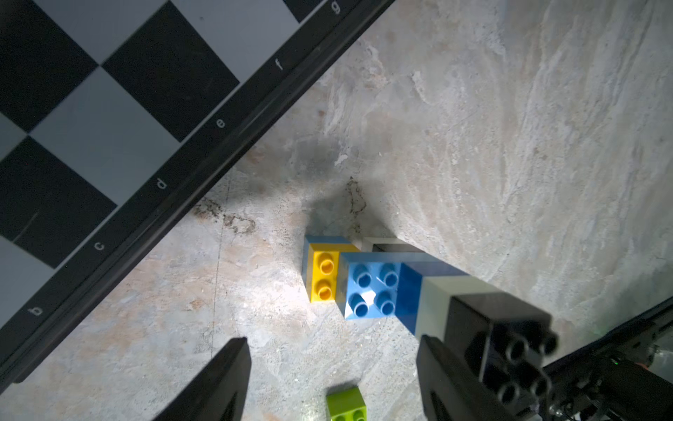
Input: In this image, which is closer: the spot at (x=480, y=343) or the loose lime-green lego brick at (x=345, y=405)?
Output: The spot at (x=480, y=343)
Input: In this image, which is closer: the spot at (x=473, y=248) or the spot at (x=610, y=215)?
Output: The spot at (x=473, y=248)
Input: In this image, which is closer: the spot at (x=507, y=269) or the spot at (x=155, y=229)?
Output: The spot at (x=155, y=229)
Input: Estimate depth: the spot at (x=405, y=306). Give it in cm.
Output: 13.2 cm
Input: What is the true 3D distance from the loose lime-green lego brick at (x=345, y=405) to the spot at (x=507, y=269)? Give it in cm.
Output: 19.8 cm
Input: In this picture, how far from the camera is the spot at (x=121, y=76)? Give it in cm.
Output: 10.1 cm
